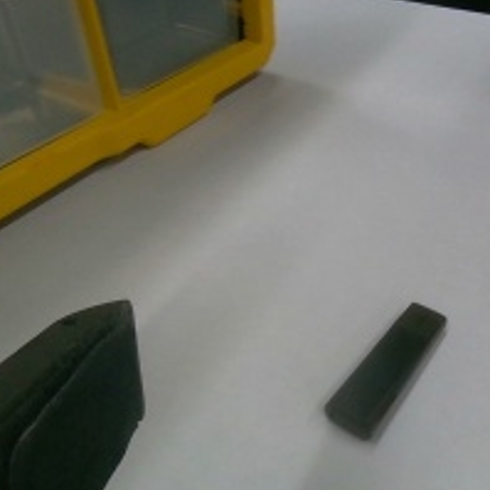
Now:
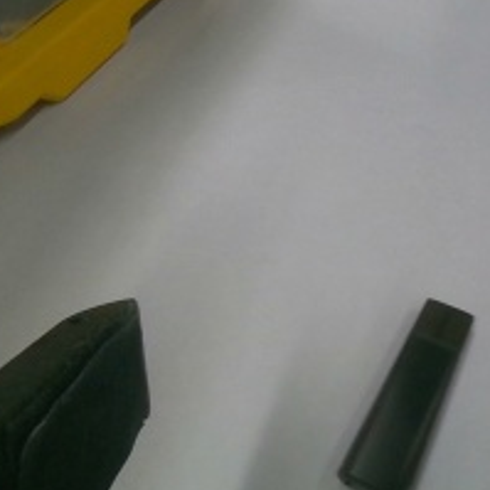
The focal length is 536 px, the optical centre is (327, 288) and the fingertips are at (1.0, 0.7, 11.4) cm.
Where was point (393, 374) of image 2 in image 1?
[377, 346]
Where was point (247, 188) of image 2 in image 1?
[284, 218]
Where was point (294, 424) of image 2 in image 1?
[297, 376]
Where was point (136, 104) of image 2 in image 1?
[209, 155]
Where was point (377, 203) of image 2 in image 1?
[382, 237]
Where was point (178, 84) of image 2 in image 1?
[243, 145]
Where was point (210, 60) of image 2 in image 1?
[270, 130]
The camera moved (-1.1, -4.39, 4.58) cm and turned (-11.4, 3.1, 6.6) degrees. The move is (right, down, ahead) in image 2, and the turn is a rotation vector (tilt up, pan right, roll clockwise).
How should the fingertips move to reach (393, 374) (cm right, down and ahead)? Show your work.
Match in image 1: (377, 346)
Lens distortion: small
Without the rotation = (377, 346) rotated by (11.4, -3.1, -6.6) degrees = (348, 235)
Disparity in y = 235 − 374 = -139 px
Pixels from centre = 235 − 288 = -53 px
Depth = (focal length × move down − pixels from centre × move ahead) ÷ disparity = (536 × (-4.39) − (-53) × 4.58) ÷ (-139) = (-2353.04 − (-242.74)) ÷ (-139) = -2110.3 ÷ (-139) = 15.2 cm
Right of the camera = (x − centre x) × depth ÷ focal length = (393 − 327) × 15.2 ÷ 536 = 1.9 cm
Down from the camera = (y − centre y) × depth ÷ focal length = (374 − 288) × 15.2 ÷ 536 = 2.4 cm
Offset = (right, down, depth) − fingertips = (1.9, 2.4, 15.2) − (1.0, 0.7, 11.4) = (0.9, 1.7, 3.8) cm
Is that point where the fingertips would close? no
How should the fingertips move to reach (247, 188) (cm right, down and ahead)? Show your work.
Match in image 1: (284, 218)
Lens distortion: small
Without the rotation = (284, 218) rotated by (11.4, -3.1, -6.6) degrees = (237, 112)
Disparity in y = 112 − 188 = -76 px
Pixels from centre = 112 − 288 = -176 px
Depth = (focal length × move down − pixels from centre × move ahead) ÷ disparity = (536 × (-4.39) − (-176) × 4.58) ÷ (-76) = (-2353.04 − (-806.08)) ÷ (-76) = -1546.96 ÷ (-76) = 20.4 cm
Right of the camera = (x − centre x) × depth ÷ focal length = (247 − 327) × 20.4 ÷ 536 = -3.0 cm
Down from the camera = (y − centre y) × depth ÷ focal length = (188 − 288) × 20.4 ÷ 536 = -3.8 cm
Offset = (right, down, depth) − fingertips = (-3.0, -3.8, 20.4) − (1.0, 0.7, 11.4) = (-4.0, -4.5, 9.0) cm
Is that point where the fingertips would close? no
